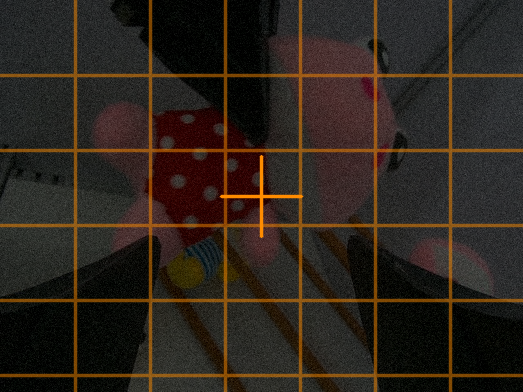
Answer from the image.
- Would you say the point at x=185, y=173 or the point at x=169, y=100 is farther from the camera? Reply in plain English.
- Of the point at x=185, y=173 and the point at x=169, y=100, the one with the larger depth is the point at x=169, y=100.
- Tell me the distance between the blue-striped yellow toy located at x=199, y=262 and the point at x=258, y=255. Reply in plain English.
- Going straight from the blue-striped yellow toy located at x=199, y=262 to the point at x=258, y=255 covers 36.4cm.
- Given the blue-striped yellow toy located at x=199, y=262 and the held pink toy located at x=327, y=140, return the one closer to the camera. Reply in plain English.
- Between the held pink toy located at x=327, y=140 and the blue-striped yellow toy located at x=199, y=262, the nearer to the camera turns out to be the held pink toy.
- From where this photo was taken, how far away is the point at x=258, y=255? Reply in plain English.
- The camera is separated from the point at x=258, y=255 by 19.4cm.
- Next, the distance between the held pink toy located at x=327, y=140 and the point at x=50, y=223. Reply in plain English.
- Going straight from the held pink toy located at x=327, y=140 to the point at x=50, y=223 covers 56.9cm.
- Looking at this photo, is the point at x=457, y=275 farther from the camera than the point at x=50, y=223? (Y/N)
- N
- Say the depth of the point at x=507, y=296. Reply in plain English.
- From where the picture was taken, the point at x=507, y=296 is about 52.2cm away.
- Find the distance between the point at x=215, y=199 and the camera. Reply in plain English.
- The distance from the camera to the point at x=215, y=199 is 18.4cm.
